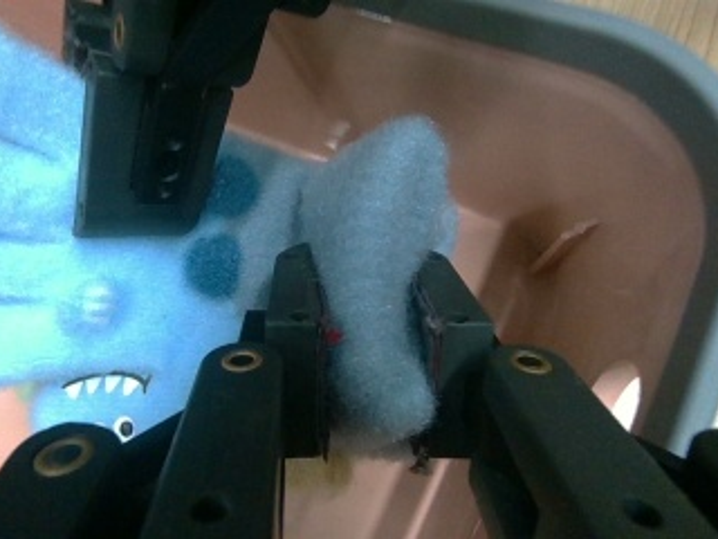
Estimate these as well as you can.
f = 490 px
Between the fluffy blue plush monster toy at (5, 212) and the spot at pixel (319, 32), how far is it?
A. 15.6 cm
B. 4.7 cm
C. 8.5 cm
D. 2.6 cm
C

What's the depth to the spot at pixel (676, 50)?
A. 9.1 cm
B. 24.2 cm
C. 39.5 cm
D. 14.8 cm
A

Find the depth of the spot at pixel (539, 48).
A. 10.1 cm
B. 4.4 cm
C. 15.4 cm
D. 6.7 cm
A

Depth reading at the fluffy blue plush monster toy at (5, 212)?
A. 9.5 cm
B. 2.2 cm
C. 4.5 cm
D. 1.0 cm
A

